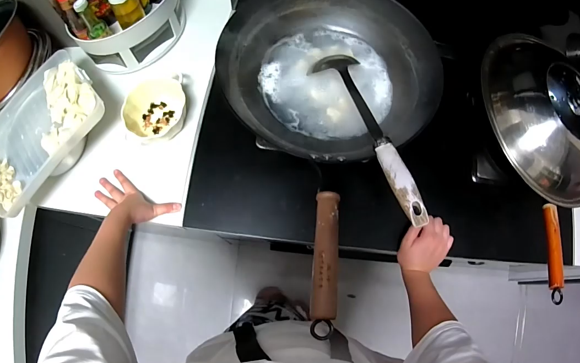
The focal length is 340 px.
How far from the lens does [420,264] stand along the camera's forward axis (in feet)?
1.83

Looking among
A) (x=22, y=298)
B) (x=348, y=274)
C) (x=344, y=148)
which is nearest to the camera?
(x=344, y=148)

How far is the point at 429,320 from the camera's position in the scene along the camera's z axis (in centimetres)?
45.2

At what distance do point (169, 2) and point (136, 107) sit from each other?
8.80 inches

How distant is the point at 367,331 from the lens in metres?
1.28

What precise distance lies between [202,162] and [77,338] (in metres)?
0.42

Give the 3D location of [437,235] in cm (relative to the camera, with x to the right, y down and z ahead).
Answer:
(26.6, 9.5, 56.6)

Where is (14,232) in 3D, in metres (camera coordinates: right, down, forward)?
(-0.616, 0.093, 0.563)

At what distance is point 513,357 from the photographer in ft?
3.99

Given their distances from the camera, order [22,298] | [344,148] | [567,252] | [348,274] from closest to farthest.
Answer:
1. [344,148]
2. [22,298]
3. [567,252]
4. [348,274]

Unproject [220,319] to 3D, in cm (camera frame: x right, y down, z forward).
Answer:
(-28.5, 53.9, 125.0)

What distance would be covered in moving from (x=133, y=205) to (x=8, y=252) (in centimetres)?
39.2

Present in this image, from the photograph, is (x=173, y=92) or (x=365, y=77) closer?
(x=365, y=77)

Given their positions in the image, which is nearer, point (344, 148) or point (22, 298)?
point (344, 148)

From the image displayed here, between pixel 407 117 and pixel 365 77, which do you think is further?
pixel 365 77

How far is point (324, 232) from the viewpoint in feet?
1.30

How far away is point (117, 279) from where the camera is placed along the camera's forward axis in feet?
1.26

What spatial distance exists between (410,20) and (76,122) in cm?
62.0

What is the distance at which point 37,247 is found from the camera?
0.64 metres

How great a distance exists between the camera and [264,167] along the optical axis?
624 millimetres

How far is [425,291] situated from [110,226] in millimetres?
509

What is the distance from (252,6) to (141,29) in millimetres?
236

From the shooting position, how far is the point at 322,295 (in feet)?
1.21
